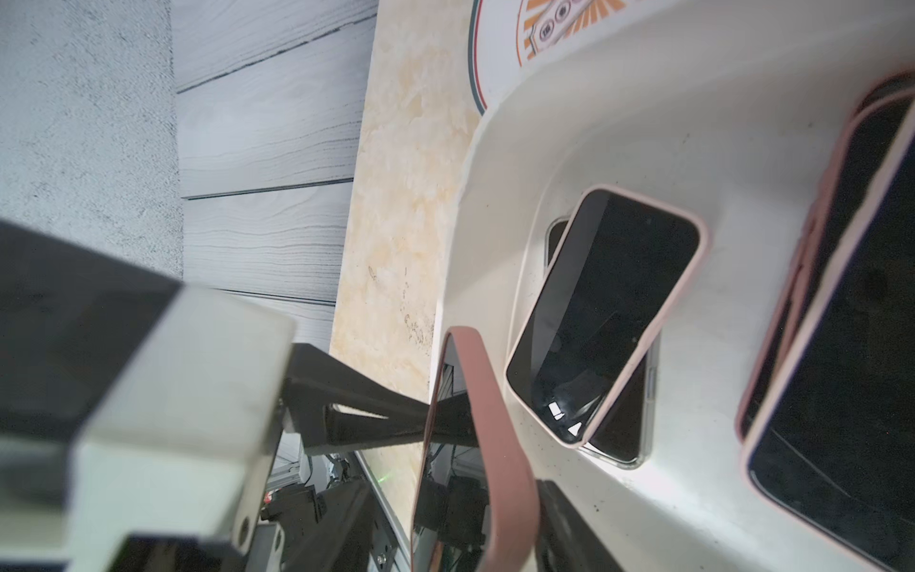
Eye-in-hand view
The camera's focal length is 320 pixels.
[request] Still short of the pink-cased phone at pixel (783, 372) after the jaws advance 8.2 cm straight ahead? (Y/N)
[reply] N
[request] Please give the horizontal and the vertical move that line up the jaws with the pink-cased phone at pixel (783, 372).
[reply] Right by 12.7 cm, up by 0.9 cm
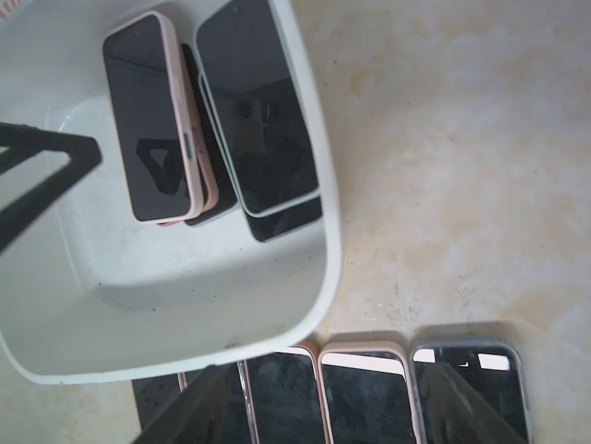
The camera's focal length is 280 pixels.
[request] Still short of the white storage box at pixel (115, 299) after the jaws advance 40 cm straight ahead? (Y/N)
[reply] N
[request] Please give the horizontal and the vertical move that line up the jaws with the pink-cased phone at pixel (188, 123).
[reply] Left by 11.0 cm, up by 4.2 cm
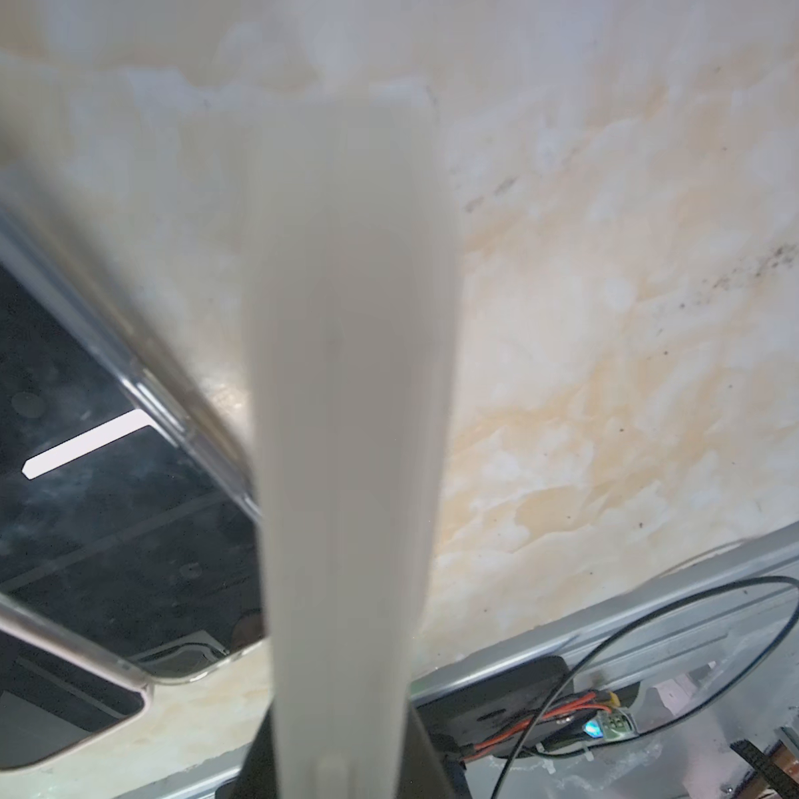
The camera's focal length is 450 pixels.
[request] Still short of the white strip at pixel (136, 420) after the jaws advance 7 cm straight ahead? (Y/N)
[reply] N
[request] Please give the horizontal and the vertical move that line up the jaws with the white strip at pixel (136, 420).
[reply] Left by 4.9 cm, up by 4.0 cm
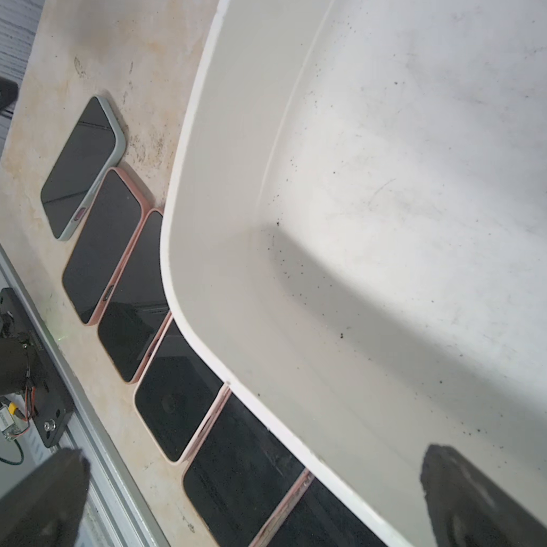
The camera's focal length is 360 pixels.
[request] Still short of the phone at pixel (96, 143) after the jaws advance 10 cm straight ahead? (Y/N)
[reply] Y
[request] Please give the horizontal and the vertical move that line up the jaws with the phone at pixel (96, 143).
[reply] Left by 17.0 cm, up by 0.7 cm
